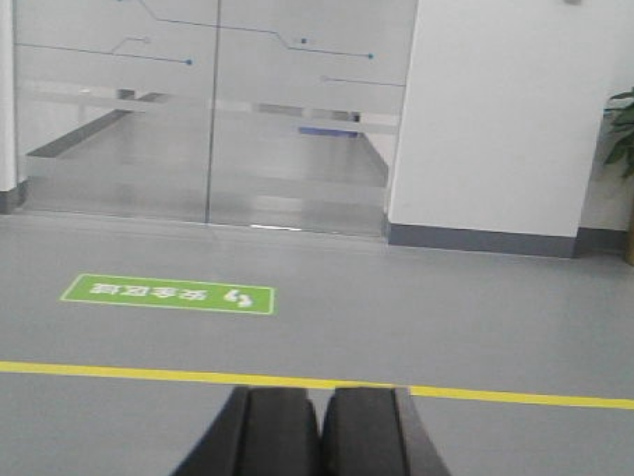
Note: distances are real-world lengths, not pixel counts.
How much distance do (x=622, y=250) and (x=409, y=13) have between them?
5.586 feet

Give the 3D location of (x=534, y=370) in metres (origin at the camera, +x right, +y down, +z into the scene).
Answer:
(0.707, 0.432, 2.252)

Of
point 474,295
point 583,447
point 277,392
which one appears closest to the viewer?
point 277,392

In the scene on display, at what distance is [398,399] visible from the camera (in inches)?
4.91

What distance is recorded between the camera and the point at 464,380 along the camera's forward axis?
2126 mm

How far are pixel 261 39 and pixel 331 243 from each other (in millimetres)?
1010

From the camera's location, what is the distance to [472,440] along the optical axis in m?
1.82

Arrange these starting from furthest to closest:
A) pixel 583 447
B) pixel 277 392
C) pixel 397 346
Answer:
1. pixel 397 346
2. pixel 583 447
3. pixel 277 392

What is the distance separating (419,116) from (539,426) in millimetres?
1735

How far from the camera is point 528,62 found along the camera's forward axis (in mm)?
3220

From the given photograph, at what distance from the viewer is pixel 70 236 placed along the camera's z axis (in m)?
3.04

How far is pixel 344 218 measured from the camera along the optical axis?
342.6 cm

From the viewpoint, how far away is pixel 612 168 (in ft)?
11.58

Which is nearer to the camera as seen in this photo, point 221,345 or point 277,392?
point 277,392

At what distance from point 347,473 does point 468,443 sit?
1.81 meters

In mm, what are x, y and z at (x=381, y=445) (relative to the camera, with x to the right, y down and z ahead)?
(11, 34, 111)

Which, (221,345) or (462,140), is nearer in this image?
(221,345)

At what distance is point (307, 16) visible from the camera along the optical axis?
3.15m

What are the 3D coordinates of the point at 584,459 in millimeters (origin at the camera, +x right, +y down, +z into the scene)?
(689, 572, 1790)

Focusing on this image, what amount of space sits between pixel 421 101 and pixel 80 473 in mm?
2312

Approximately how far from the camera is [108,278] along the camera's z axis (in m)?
2.62

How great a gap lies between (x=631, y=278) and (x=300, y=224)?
159.6 centimetres
